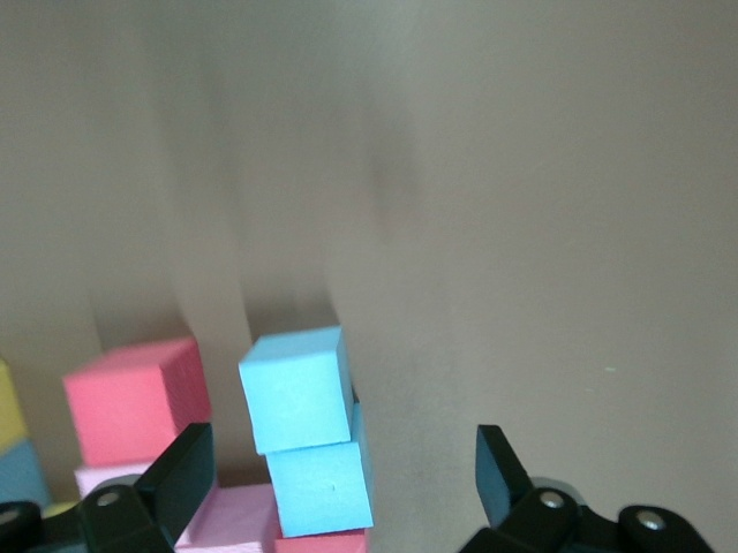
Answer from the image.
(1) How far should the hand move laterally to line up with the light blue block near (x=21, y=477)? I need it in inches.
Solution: Left by 9.9 in.
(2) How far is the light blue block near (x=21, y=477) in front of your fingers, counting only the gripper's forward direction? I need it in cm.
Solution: 15.9 cm.
